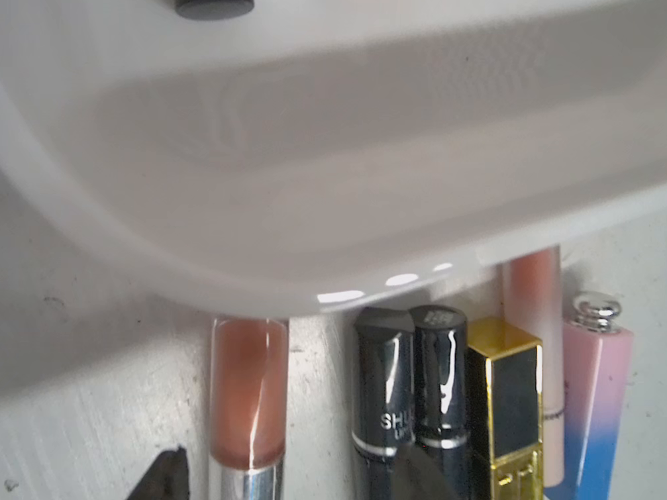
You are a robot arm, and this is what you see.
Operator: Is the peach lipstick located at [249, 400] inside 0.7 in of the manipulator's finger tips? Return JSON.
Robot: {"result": false}
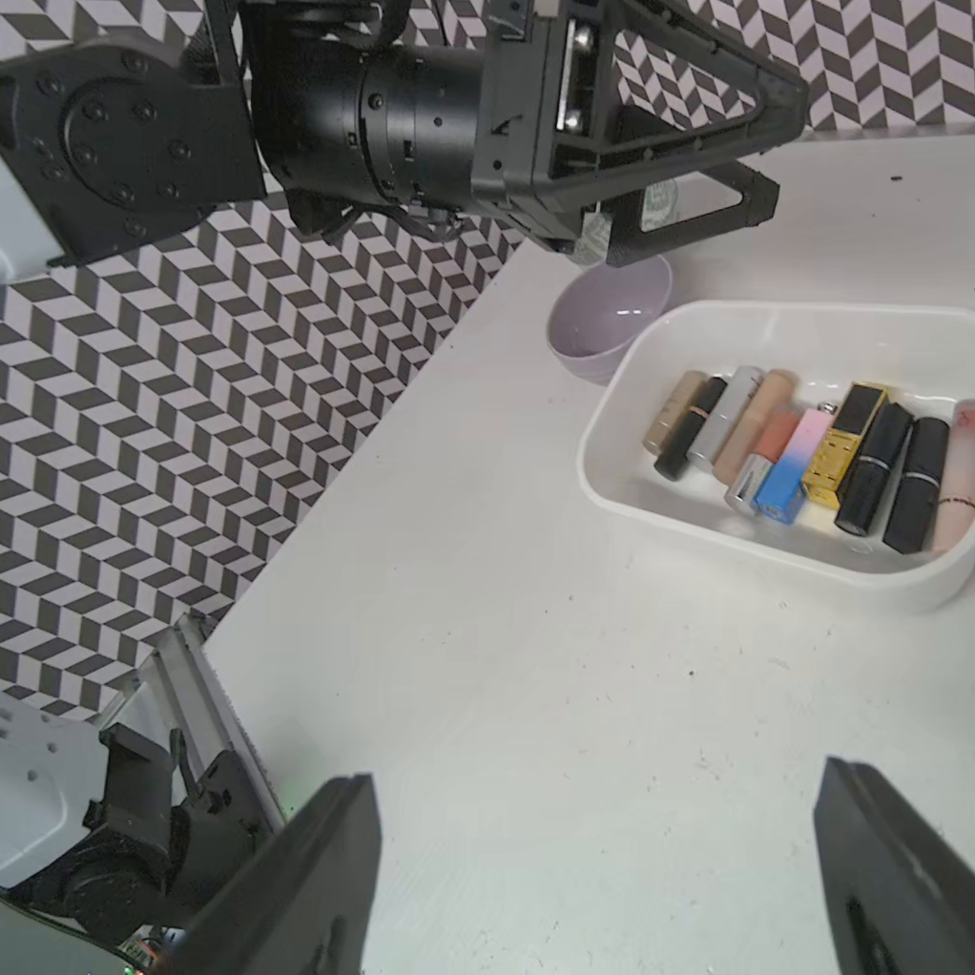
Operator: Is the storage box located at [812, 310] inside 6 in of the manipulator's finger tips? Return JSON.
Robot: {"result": false}
